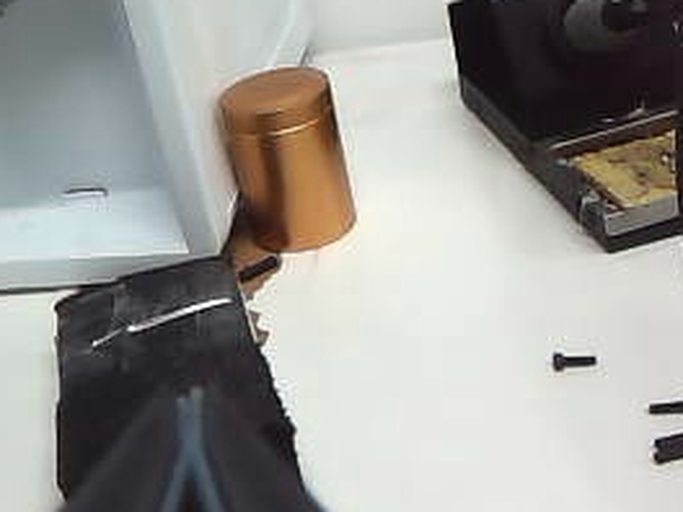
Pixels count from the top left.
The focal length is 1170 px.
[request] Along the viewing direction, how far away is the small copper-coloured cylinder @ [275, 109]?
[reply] From where the picture was taken, the small copper-coloured cylinder @ [275, 109] is about 454mm away.
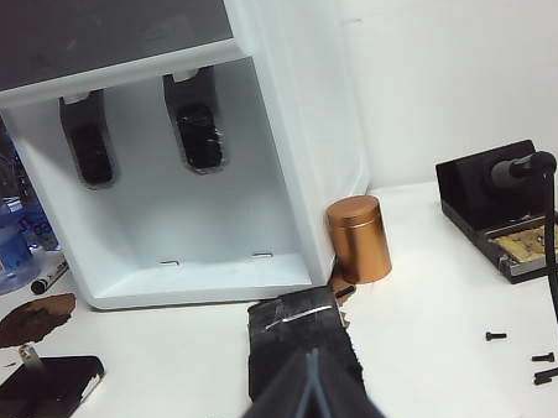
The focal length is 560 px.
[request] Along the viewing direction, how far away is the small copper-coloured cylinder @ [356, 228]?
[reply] From where the picture was taken, the small copper-coloured cylinder @ [356, 228] is about 458mm away.
